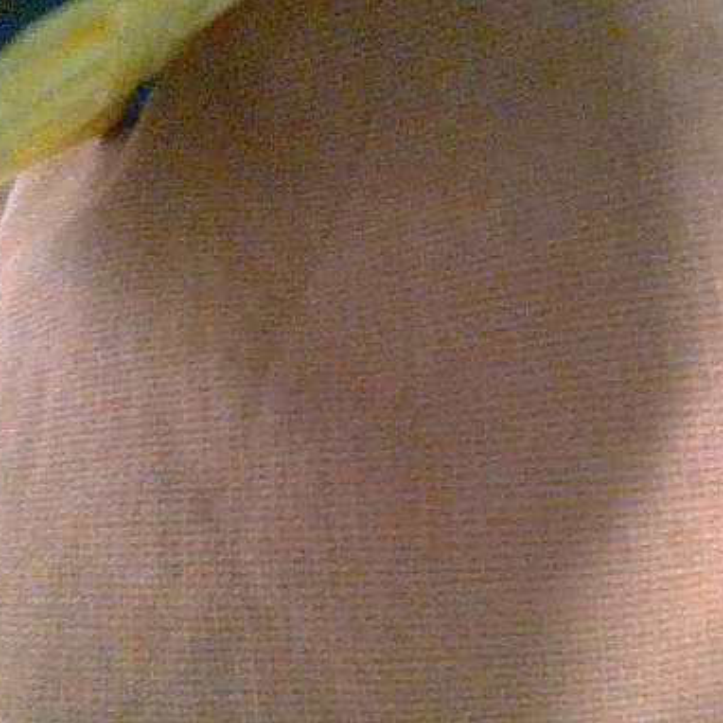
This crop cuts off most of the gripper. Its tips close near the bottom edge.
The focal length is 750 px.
[request] How far does the camera sit from the brown cloth at column 464, row 407 (inches)? Leave out the unit.
[reply] 2.6
[request] In the wrist image, what vertical offset does the brown cloth at column 464, row 407 have from the end effector's pointing axis (inches)? Leave out the unit. Count down as positive.
[reply] -1.8
